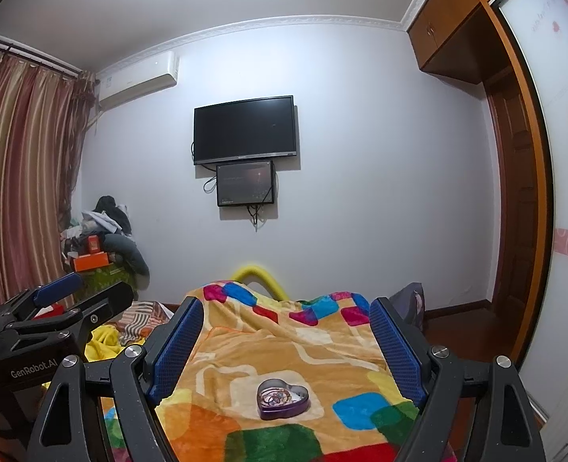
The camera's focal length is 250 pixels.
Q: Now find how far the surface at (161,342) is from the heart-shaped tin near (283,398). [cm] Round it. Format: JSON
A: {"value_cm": 41}
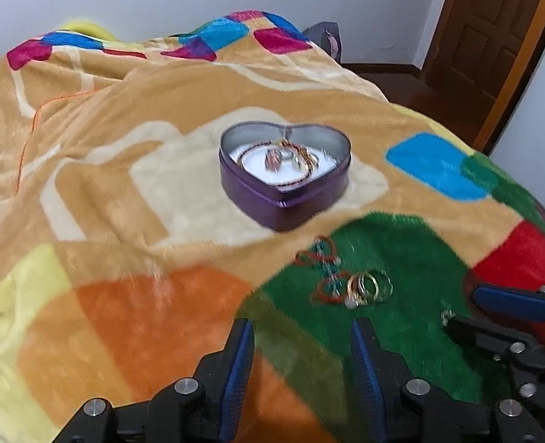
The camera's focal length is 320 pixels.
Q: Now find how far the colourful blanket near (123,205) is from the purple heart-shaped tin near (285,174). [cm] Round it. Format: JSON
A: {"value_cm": 12}
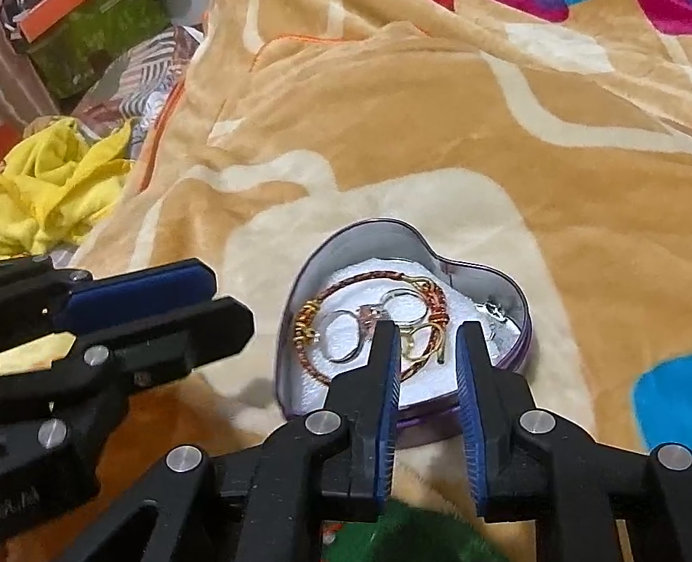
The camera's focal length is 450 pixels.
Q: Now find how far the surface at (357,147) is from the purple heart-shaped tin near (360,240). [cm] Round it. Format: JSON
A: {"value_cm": 8}
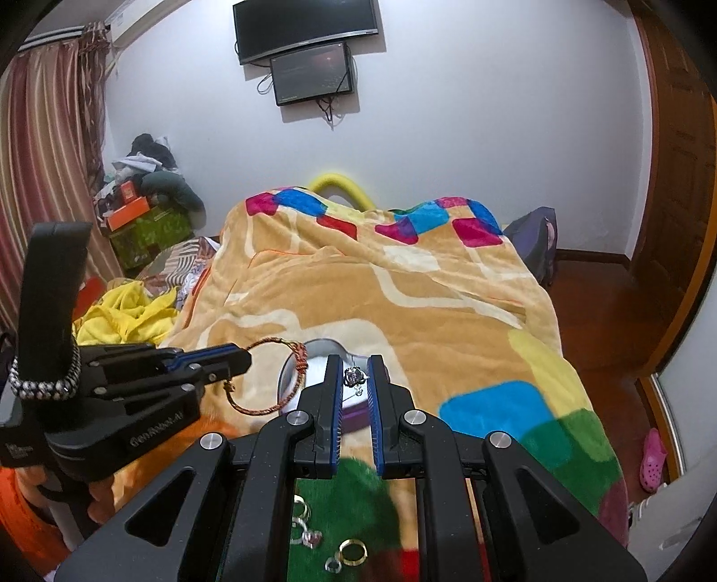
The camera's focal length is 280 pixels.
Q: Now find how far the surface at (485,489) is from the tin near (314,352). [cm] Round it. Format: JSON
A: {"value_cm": 23}
